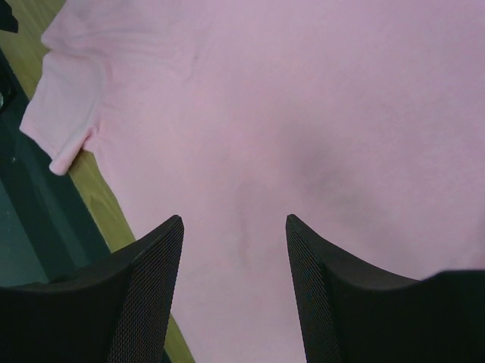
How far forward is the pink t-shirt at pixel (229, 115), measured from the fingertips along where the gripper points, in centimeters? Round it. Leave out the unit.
17
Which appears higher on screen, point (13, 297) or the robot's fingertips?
the robot's fingertips
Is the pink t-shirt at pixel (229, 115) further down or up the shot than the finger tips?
up
